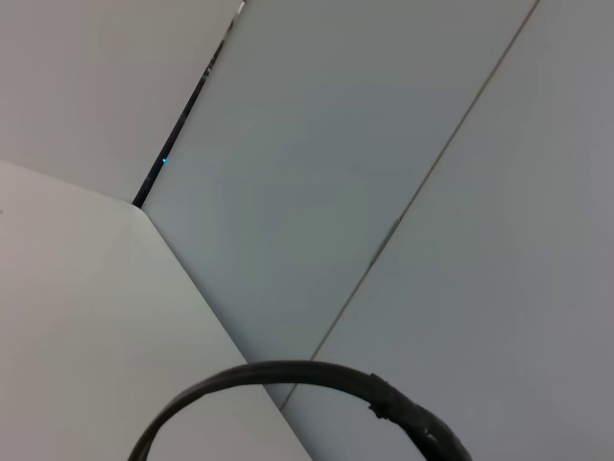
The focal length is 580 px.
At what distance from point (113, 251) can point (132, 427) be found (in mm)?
283

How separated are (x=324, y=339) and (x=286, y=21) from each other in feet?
1.261

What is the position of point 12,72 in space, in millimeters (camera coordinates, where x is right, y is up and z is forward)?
(-335, 178, 655)

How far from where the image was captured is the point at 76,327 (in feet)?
1.551

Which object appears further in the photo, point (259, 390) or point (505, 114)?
point (259, 390)

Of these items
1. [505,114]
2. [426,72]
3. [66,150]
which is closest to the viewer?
[505,114]

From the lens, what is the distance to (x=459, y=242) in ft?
1.516

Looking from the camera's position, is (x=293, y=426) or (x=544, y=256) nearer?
(x=544, y=256)

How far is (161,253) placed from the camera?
0.720 meters

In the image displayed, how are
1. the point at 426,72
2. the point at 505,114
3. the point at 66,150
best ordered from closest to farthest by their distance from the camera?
the point at 505,114, the point at 426,72, the point at 66,150

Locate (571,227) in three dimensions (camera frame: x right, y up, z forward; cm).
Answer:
(17.8, 0.3, 40.5)

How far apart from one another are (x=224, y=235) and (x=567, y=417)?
0.419 metres

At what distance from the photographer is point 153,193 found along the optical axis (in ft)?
2.681

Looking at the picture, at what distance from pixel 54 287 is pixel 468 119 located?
381 mm

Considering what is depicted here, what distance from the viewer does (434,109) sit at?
0.511 meters

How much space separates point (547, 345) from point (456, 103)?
0.214 meters

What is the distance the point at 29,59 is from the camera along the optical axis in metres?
0.656

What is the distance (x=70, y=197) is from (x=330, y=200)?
0.346 metres

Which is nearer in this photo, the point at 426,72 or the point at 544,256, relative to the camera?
the point at 544,256

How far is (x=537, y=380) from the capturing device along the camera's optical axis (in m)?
0.396

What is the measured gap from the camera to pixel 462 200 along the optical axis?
0.469 m

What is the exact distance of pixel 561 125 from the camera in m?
0.427

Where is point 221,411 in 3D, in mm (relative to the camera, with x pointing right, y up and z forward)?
(-76, -147, 480)
